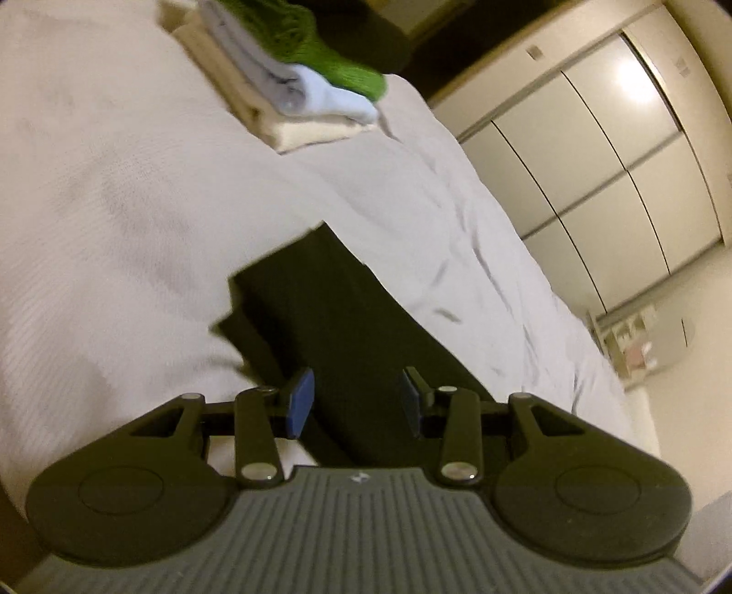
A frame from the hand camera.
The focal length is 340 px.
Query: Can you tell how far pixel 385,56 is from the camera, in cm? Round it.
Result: 34
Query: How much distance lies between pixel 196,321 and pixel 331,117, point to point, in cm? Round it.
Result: 31
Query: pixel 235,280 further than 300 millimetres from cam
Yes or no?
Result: No.
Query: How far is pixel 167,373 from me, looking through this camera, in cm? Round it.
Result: 14
